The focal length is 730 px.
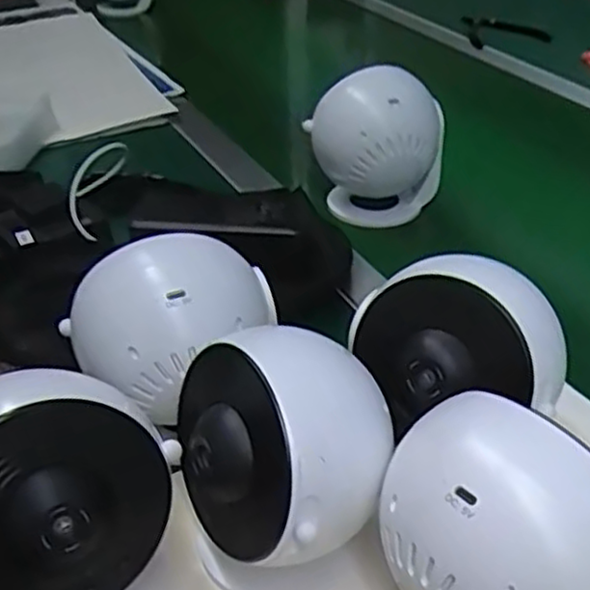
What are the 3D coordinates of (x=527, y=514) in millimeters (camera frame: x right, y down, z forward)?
(83, 78, 248)

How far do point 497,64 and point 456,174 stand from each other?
8.90 inches

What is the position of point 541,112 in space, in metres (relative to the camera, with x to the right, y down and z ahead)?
(0.382, -0.280, 1.135)

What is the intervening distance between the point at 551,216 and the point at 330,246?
2.771ft

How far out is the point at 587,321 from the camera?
1341 mm

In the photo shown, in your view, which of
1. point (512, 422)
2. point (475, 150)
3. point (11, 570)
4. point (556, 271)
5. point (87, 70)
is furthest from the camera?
point (556, 271)

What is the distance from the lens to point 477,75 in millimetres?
1074

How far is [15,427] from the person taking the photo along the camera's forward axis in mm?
287

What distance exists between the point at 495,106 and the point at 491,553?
3.230 ft

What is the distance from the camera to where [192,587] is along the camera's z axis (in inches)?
13.65

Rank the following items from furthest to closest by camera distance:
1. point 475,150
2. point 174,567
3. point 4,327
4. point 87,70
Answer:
point 475,150 > point 87,70 > point 4,327 > point 174,567

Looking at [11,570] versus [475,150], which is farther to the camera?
[475,150]

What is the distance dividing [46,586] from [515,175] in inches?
43.12

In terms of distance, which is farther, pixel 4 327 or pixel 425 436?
pixel 4 327

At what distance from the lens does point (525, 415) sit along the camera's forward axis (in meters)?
0.27

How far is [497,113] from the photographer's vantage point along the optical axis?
1130 millimetres

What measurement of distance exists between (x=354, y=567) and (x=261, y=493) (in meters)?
0.08

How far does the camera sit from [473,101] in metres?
1.12

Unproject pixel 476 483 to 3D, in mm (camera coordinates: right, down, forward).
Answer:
(66, 68, 256)

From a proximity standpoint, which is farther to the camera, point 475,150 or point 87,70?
point 475,150

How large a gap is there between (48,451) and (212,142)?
60.2 centimetres

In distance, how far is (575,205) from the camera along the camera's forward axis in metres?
1.26

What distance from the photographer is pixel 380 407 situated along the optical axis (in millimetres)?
316
